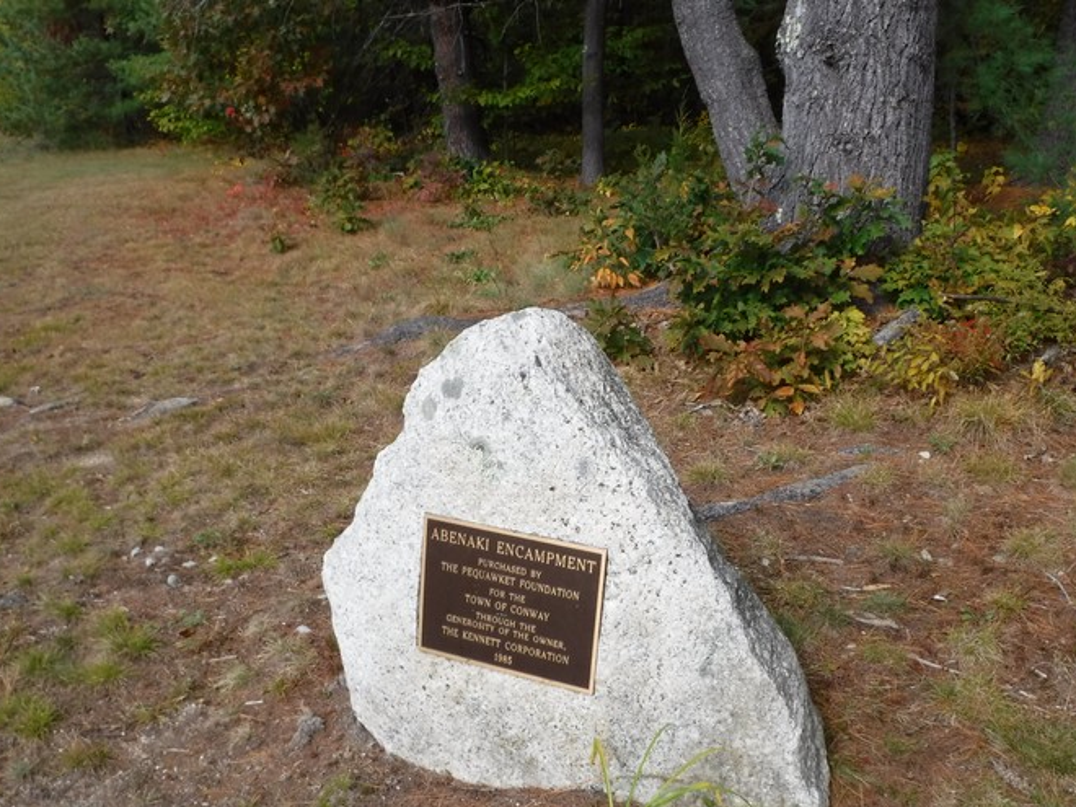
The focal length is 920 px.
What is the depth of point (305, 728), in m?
3.359
